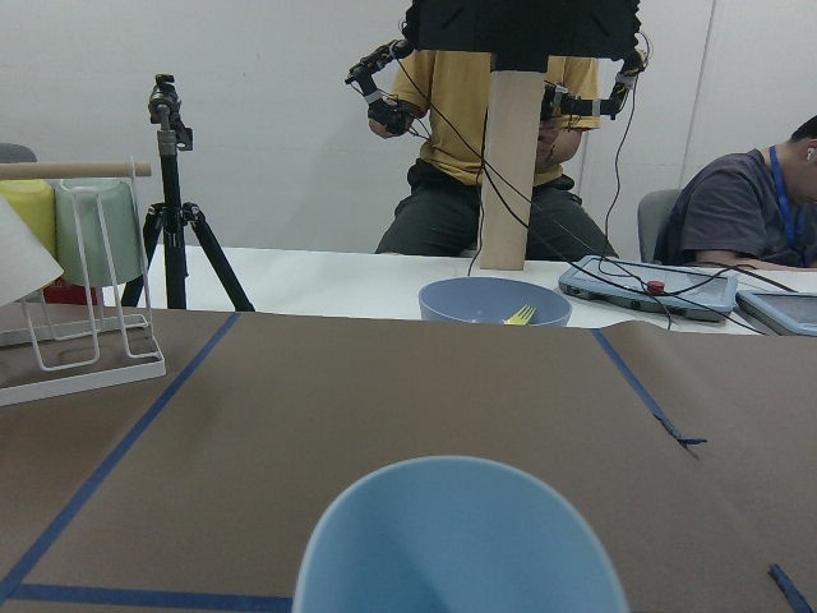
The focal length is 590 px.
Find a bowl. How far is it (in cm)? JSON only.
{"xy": [464, 299], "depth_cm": 84.0}
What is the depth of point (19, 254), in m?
0.432
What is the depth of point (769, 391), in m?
0.538
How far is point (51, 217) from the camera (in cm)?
49.4
